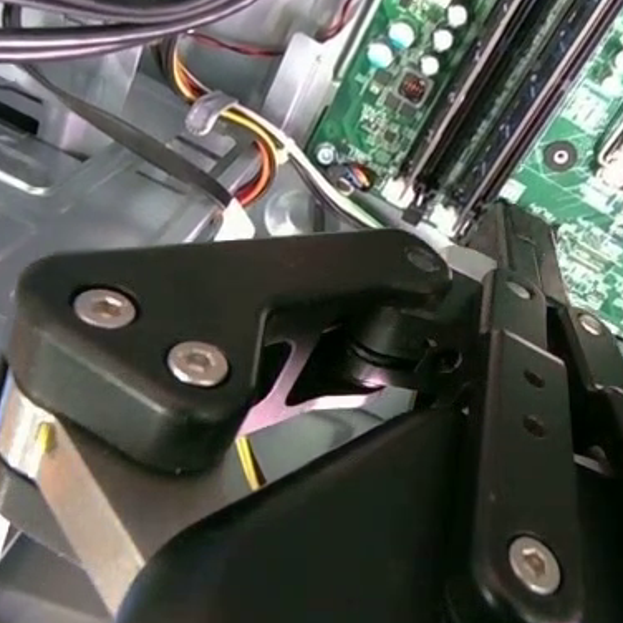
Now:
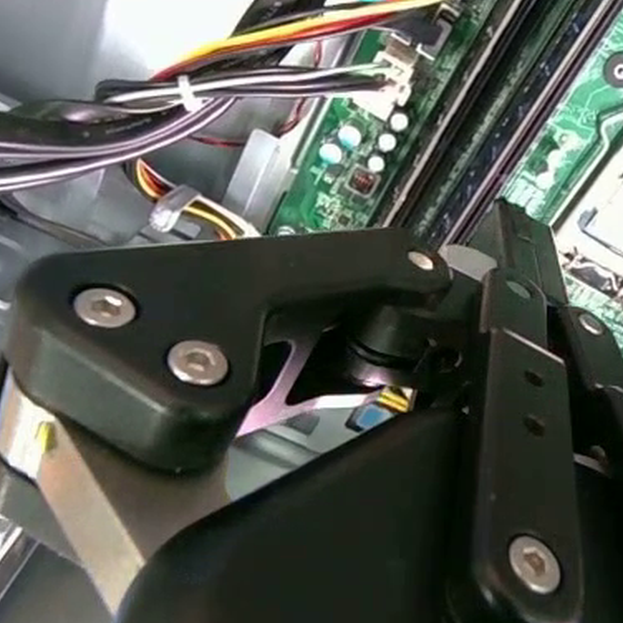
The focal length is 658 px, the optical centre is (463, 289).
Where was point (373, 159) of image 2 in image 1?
[427, 61]
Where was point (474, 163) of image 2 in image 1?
[535, 66]
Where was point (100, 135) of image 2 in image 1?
out of view
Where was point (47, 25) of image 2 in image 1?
out of view
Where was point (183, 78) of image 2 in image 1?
out of view
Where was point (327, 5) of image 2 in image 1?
out of view
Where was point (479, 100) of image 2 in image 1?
out of view
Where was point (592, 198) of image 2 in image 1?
out of view
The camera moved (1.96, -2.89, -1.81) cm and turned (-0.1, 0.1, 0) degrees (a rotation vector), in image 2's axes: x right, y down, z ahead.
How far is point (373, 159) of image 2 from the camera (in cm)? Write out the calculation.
Same point in image 1: (427, 61)
Lens distortion: small
Corrected for the turn = (427, 61) rotated by (0.1, -0.1, 0) degrees = (426, 60)
Parallax in y = 60 - 159 = -99 px
Pixels from centre = 60 - 289 = -229 px
Depth = (focal length * move down - pixels from centre * move ahead) / parallax = (658 * (-2.89) - (-229) * (-1.81)) / (-99) = (-1901.62 - 414.49) / (-99) = -2316.11 / (-99) = 23.4 cm
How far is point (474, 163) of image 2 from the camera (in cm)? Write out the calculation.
Same point in image 1: (535, 66)
Lens distortion: small
Corrected for the turn = (535, 66) rotated by (0.1, -0.1, 0) degrees = (534, 65)
Parallax in y = 65 - 163 = -98 px
Pixels from centre = 65 - 289 = -224 px
Depth = (focal length * move down - pixels from centre * move ahead) / parallax = (658 * (-2.89) - (-224) * (-1.81)) / (-98) = (-1901.62 - 405.44) / (-98) = -2307.06 / (-98) = 23.5 cm
